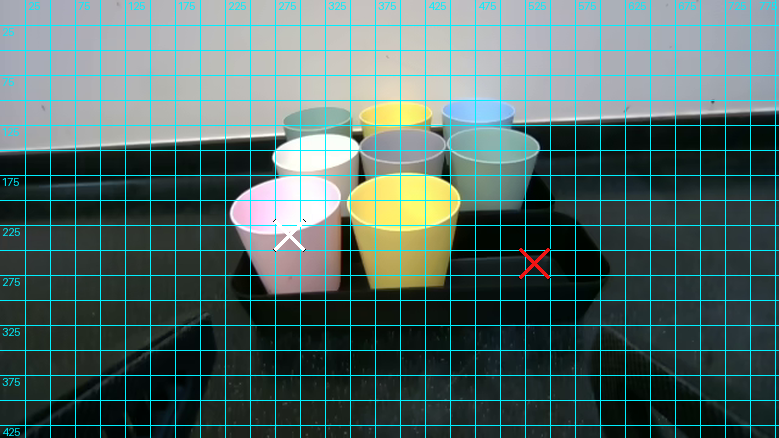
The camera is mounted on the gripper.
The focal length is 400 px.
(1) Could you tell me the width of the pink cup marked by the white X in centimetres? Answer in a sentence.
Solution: A grasp on the pink cup marked by the white X requires a jaw opening of about 7cm.
